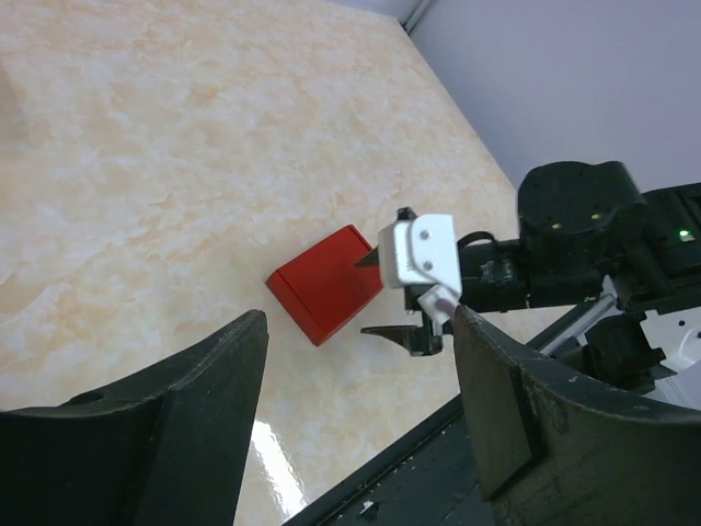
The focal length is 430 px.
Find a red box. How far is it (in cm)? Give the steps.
Pixel: (320, 287)
Endpoints: (307, 251), (356, 313)
Size in pixels = sqrt((356 - 307)**2 + (313 - 251)**2) = 79 px
Physical size ~ 8.1 cm
Depth = focal length * physical size / size in pixels = 430 * 8.1 / 79 = 44.1 cm
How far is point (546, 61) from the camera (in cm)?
78.4
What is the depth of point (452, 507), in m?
0.409
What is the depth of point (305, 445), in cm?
37.2
